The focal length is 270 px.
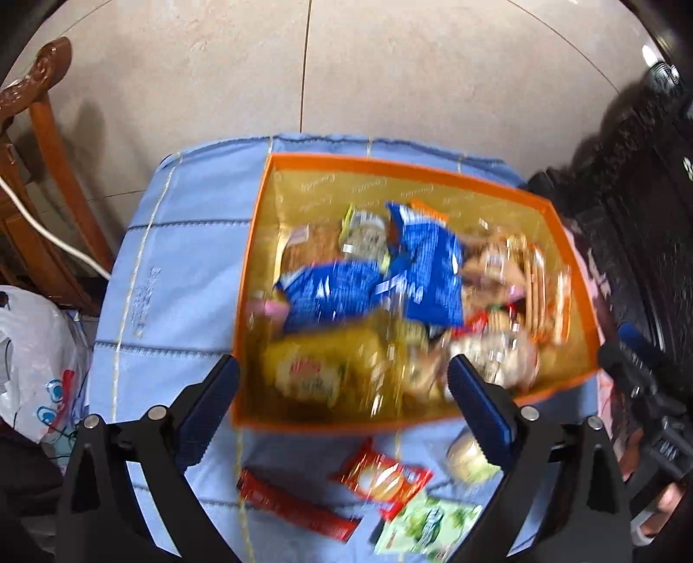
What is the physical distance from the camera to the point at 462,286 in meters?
0.226

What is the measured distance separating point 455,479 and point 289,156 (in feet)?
1.165

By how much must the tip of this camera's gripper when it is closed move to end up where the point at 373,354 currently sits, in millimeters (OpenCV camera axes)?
(17, 3, 14)

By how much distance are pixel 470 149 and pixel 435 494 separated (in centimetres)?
49.3

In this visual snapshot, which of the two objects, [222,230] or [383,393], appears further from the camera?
[222,230]

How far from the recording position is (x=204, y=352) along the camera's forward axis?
241 millimetres

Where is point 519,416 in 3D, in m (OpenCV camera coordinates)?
(0.053, 0.039, 0.060)

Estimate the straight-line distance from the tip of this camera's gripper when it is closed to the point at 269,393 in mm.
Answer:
56

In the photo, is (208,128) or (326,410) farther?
(208,128)

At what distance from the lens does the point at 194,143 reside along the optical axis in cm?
34.1

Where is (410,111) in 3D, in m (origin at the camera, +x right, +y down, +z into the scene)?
(0.097, -0.253, 0.318)

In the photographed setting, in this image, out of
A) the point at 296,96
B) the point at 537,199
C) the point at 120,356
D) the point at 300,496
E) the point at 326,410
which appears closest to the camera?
the point at 326,410

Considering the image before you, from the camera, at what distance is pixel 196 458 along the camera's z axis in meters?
0.062

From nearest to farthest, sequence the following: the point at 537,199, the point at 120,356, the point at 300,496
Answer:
the point at 300,496 < the point at 120,356 < the point at 537,199

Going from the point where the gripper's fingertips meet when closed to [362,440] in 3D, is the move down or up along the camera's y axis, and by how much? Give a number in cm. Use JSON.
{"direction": "down", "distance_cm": 11.5}

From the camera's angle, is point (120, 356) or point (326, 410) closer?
point (326, 410)

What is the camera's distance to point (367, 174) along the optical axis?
0.783ft

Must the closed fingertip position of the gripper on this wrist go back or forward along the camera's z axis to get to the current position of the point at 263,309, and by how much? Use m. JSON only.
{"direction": "forward", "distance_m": 0.091}

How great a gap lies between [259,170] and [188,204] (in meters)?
0.114

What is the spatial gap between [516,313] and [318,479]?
0.872 ft

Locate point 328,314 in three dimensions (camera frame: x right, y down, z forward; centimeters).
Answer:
(-1.1, 1.9, 18.2)

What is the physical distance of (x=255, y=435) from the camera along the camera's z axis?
0.216m

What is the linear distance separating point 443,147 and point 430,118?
6.3 cm

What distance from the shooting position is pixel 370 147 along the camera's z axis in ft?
1.236

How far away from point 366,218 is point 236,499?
0.313m

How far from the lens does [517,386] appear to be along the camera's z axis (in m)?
0.211

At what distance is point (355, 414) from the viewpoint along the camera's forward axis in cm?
14.0
